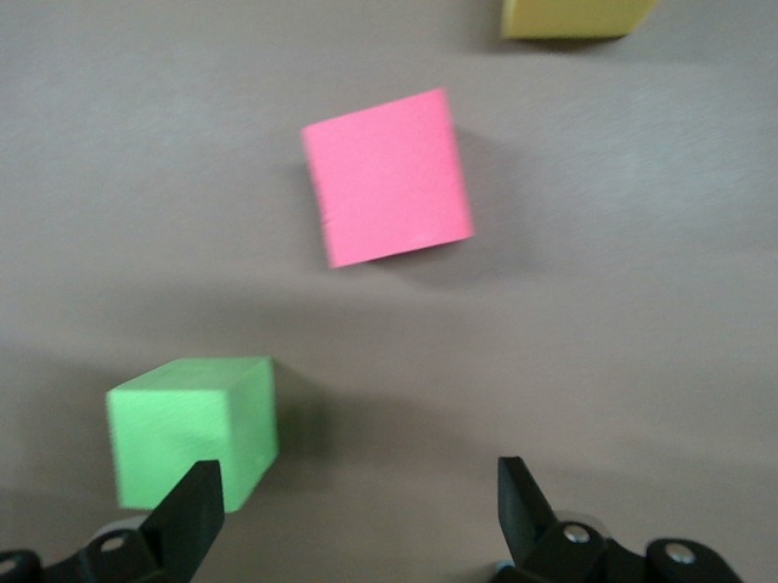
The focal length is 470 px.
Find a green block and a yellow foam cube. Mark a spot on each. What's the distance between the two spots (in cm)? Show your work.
Green block: at (196, 409), depth ≈ 21.0 cm
Yellow foam cube: at (528, 18), depth ≈ 20.7 cm
Offset in the image plane ≈ 22.8 cm
Depth offset = 21.0 - 20.7 = 0.3 cm
Straight-line distance = √(offset in the image plane² + depth offset²) = √(22.8² + 0.3²) = 22.8 cm
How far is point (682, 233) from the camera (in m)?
0.227
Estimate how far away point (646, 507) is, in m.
0.245
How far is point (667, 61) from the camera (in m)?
0.220
